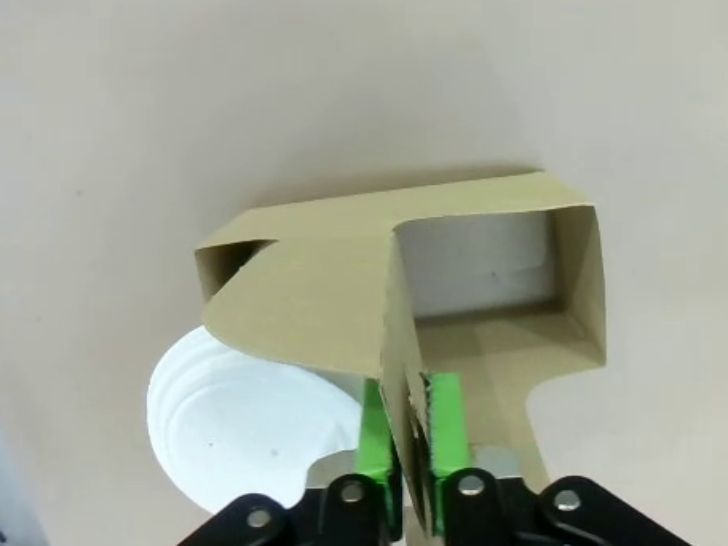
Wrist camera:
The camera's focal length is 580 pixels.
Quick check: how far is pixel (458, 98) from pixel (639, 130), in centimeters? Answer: approx. 11.3 centimeters
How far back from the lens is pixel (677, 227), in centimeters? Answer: approx. 33.0 centimeters
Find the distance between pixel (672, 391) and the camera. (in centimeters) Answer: approx. 36.0 centimeters
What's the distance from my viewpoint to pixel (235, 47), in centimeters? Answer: approx. 31.8 centimeters
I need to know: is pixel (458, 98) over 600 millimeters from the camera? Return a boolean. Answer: false
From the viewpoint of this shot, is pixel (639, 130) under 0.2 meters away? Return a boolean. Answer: false
